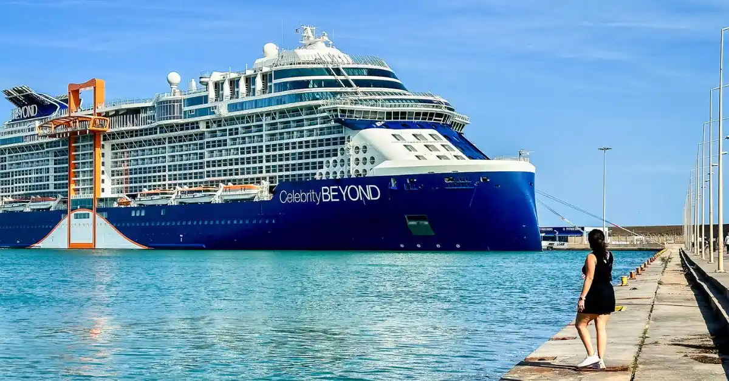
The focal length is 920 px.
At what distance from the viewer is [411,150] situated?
55.9 metres

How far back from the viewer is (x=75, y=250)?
76.0 meters

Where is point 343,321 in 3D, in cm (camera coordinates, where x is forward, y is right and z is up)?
(2177, -50, -311)

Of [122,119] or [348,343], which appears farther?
[122,119]

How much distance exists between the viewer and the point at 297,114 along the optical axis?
62.1 metres

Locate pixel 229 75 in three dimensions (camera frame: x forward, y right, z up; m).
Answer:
(67.38, -9.86, 8.43)

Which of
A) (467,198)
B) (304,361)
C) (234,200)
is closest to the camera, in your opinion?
(304,361)

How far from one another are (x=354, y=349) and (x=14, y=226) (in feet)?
229

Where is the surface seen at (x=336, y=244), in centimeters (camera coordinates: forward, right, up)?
(5684, -171, -332)

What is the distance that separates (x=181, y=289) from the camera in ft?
108

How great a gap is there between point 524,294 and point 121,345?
51.6 ft

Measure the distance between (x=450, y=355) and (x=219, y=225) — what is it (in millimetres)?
48108

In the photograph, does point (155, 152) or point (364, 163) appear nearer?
point (364, 163)

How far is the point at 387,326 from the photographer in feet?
68.1

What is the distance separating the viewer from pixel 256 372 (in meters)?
14.7

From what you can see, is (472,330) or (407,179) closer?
(472,330)

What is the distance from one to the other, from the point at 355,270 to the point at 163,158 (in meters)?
33.3

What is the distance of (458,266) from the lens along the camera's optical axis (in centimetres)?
4591

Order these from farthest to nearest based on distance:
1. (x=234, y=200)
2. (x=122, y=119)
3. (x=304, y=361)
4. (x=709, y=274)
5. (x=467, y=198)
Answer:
(x=122, y=119) > (x=234, y=200) > (x=467, y=198) > (x=709, y=274) > (x=304, y=361)

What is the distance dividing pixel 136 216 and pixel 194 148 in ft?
22.7

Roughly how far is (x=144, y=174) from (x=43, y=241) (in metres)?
11.4

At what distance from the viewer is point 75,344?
18172 mm

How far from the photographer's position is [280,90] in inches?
2495
